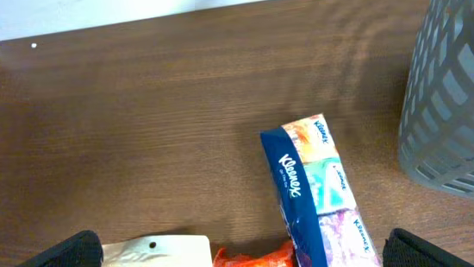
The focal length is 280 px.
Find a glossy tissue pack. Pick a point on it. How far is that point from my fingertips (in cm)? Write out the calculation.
Where the fingertips would meet: at (248, 246), depth ≈ 9.5 cm
Glossy tissue pack: at (339, 262), depth ≈ 24.1 cm
Forward = object depth - fingertip depth = 24.1 - 9.5 = 14.6 cm
Right of the fingertips ≈ 7.7 cm
Down from the fingertips ≈ 6.5 cm
Straight-line distance = √(forward² + right² + down²) = √(14.6² + 7.7² + 6.5²) = 17.7 cm
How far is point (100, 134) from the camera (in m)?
0.402
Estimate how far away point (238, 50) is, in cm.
43.2
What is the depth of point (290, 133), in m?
0.299
